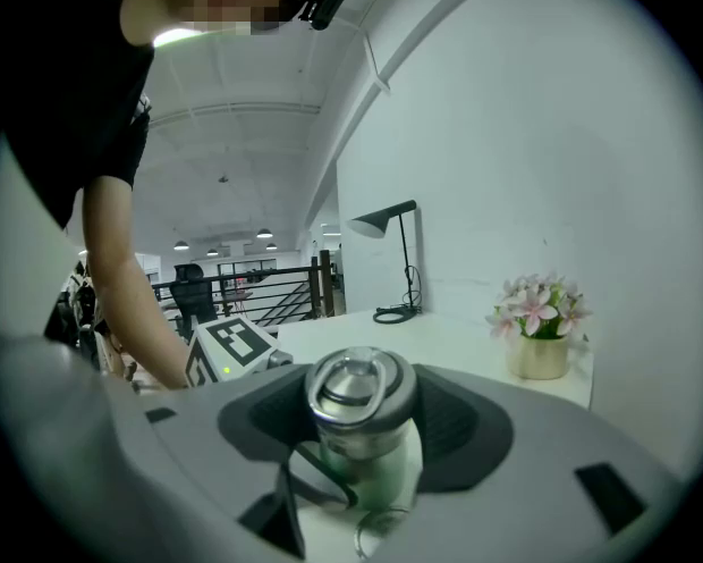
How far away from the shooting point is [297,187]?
14.205 feet

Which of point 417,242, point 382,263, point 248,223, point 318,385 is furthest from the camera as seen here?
point 248,223

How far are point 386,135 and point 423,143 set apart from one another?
0.362 metres

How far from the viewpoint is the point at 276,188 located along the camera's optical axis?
413.1 centimetres

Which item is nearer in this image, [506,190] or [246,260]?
[506,190]

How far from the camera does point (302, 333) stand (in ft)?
2.011

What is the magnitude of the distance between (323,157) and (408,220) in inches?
73.69

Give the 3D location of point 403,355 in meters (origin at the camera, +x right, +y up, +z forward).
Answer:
(0.127, -0.185, 0.393)

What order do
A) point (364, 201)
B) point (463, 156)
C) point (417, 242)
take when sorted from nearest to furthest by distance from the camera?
point (463, 156)
point (417, 242)
point (364, 201)

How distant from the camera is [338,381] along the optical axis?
0.073 metres

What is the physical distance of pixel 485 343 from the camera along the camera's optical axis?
362 mm

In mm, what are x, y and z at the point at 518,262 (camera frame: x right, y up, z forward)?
(452, 52, 345)

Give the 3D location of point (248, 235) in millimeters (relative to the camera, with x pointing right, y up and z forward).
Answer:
(-3384, 1507, 5100)

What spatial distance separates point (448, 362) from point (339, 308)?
3.171 m

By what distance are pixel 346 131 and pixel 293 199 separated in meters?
3.965

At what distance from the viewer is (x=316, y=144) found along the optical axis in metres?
2.267

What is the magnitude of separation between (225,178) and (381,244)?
168.57 inches

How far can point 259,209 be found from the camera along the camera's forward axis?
4461 mm

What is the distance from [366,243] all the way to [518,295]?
1.020 m

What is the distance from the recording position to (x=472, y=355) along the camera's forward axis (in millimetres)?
330

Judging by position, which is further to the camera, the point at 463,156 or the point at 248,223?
the point at 248,223

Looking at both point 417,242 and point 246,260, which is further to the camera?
point 246,260

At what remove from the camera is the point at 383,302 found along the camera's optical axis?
105.3 centimetres
